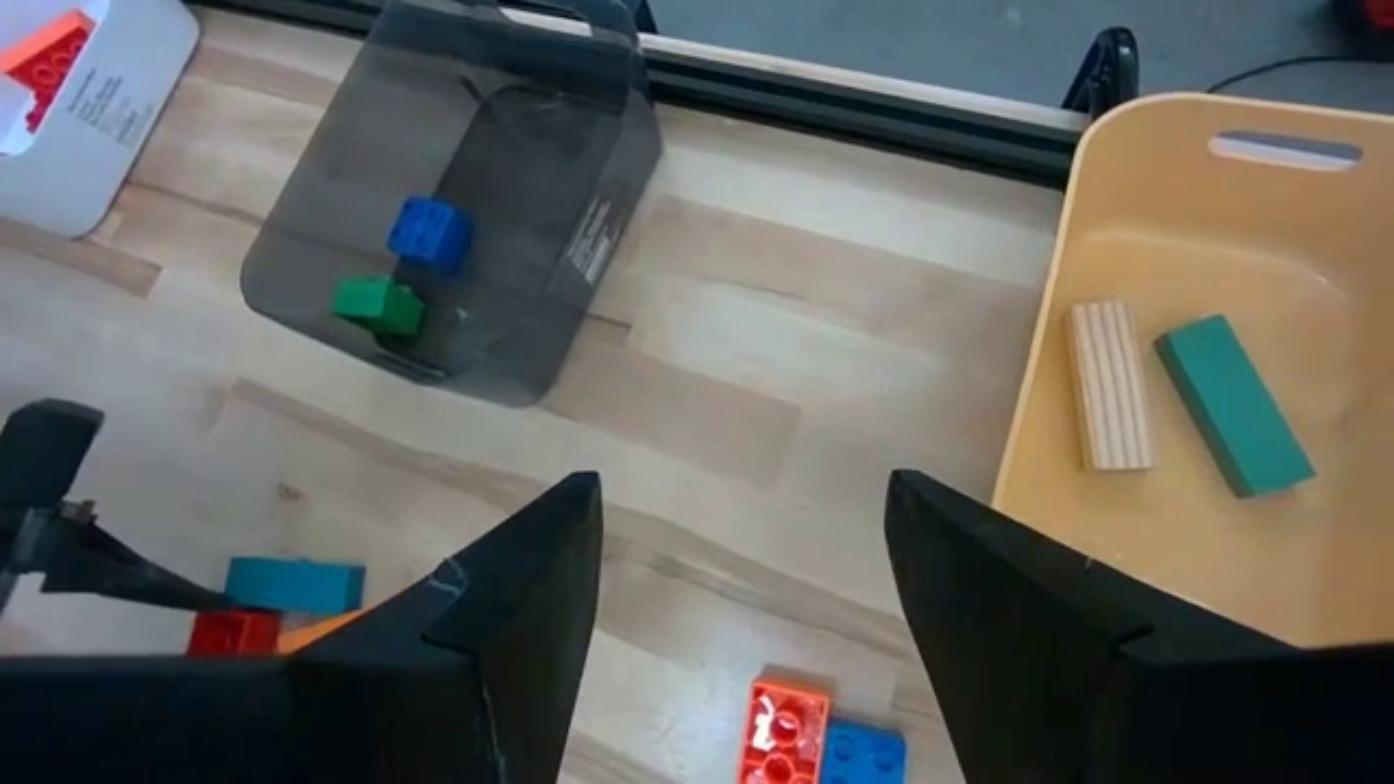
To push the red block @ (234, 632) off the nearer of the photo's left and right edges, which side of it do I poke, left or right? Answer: right
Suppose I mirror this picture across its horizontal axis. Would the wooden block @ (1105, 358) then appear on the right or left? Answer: right
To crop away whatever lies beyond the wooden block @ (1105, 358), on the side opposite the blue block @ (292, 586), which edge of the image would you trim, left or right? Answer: right
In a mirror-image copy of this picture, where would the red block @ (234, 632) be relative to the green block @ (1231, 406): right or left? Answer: right
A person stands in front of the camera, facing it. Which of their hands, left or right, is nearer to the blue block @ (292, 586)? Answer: right
